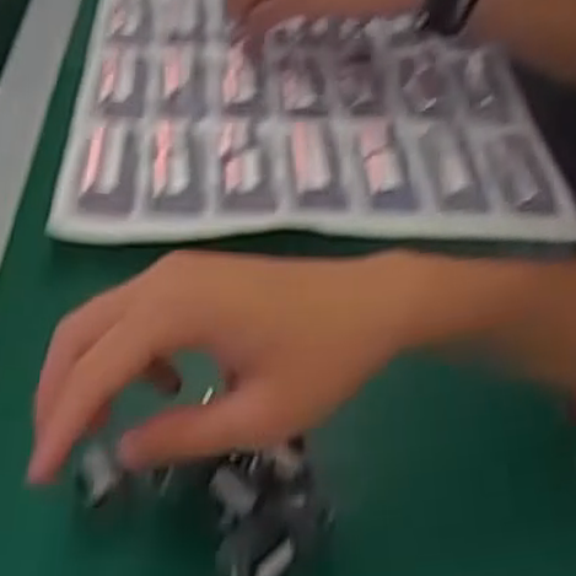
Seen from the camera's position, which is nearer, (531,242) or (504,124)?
(531,242)

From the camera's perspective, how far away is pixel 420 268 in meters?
0.38

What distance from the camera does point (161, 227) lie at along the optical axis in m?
0.53

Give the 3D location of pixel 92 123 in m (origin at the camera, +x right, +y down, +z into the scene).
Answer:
(-0.129, -0.109, 0.612)

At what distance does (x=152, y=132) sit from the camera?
1.985 feet

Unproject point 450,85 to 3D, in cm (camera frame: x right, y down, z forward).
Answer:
(11.8, -14.7, 67.0)

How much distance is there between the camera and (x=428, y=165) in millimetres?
577

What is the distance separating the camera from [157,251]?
528mm

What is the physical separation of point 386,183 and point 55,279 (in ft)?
0.66

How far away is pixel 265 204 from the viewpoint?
546 millimetres

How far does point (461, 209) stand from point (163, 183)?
0.589 feet

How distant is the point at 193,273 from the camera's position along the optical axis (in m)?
0.35

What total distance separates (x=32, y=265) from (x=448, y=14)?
0.32 metres

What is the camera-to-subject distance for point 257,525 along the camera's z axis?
0.39m

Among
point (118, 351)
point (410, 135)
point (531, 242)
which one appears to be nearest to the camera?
point (118, 351)

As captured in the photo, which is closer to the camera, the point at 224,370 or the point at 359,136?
the point at 224,370

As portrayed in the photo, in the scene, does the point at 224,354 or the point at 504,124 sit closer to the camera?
the point at 224,354

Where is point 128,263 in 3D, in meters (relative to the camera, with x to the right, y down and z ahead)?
(-0.090, -0.014, 0.527)

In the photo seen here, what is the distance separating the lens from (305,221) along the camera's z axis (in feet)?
1.77

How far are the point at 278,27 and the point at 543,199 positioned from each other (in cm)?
24.6

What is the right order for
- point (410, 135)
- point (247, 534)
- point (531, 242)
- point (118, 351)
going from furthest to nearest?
point (410, 135), point (531, 242), point (247, 534), point (118, 351)

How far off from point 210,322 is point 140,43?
428 mm

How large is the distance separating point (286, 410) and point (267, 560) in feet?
0.25
